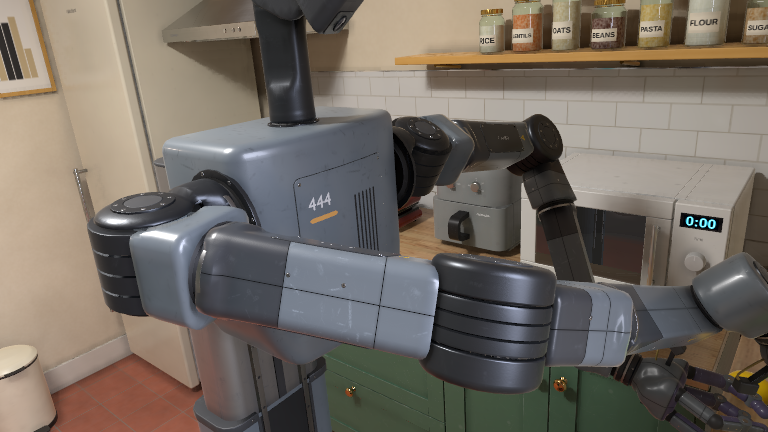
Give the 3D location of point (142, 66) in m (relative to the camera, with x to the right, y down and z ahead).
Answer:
(-0.975, -0.604, 2.186)

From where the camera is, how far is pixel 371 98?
223.5cm

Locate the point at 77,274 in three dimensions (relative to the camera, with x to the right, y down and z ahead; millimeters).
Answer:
(-1553, 296, 2743)

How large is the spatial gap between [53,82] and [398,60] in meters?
1.707

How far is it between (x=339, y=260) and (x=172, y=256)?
15.4 cm

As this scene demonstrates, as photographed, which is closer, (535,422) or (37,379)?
(535,422)

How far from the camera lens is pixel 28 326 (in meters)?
2.603

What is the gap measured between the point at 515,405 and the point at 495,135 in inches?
33.69

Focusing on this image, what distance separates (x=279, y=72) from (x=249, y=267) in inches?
11.98

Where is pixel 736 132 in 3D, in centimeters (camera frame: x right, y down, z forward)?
(95.6, -22.7, 146.8)

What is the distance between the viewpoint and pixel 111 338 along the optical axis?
9.623ft

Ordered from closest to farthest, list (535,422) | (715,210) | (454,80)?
(715,210) → (535,422) → (454,80)

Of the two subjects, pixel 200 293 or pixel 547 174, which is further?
pixel 547 174

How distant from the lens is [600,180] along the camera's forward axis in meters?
1.432

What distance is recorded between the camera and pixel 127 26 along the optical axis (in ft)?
6.944

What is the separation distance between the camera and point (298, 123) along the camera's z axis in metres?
0.698

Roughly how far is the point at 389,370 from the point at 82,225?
1.852 m

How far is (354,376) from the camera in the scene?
1921mm

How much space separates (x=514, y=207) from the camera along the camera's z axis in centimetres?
169.8

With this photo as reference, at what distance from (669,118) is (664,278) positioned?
525 millimetres

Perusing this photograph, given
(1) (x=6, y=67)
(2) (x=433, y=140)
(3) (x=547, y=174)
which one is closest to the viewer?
(2) (x=433, y=140)

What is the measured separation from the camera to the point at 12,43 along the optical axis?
7.761 feet
